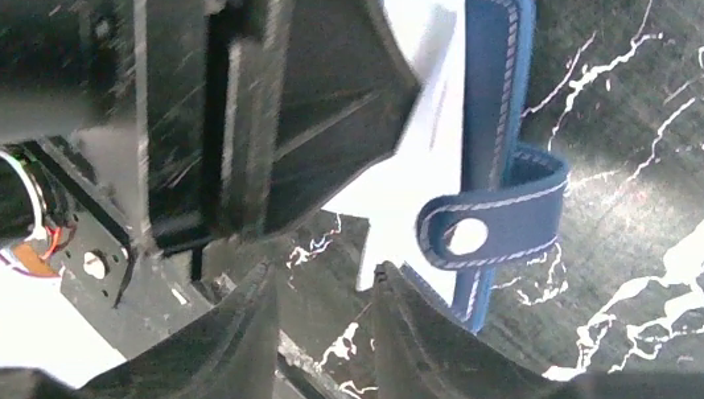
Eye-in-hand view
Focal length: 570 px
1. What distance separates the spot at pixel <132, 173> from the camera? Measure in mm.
I'd estimate 97 mm.
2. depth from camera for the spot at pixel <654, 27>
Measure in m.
Depth: 0.167 m.
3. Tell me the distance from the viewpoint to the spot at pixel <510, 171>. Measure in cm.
I'd estimate 17.4 cm.
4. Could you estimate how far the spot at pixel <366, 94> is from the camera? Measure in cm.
It's roughly 14.3 cm from the lens.
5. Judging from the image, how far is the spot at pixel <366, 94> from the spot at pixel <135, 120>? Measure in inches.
I'd say 2.6 in.
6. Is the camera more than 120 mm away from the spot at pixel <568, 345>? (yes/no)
yes
